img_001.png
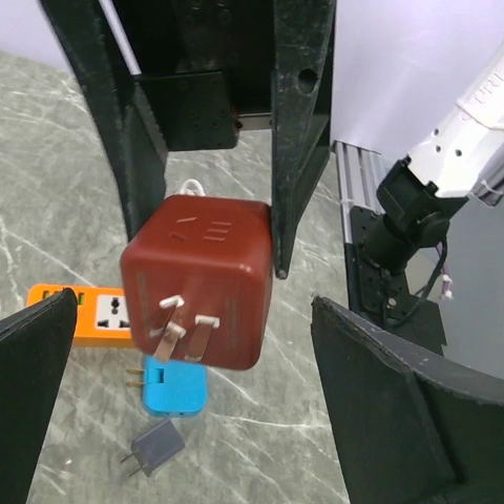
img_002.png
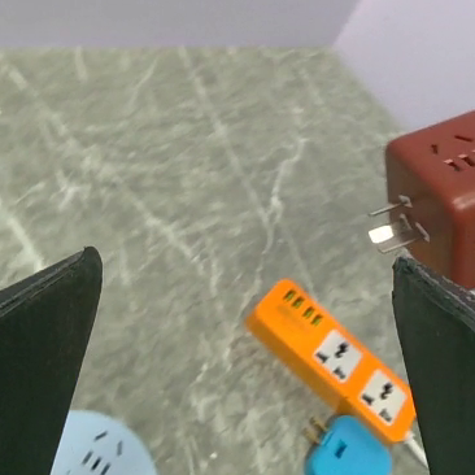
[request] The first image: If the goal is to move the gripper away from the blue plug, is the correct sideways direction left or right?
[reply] right
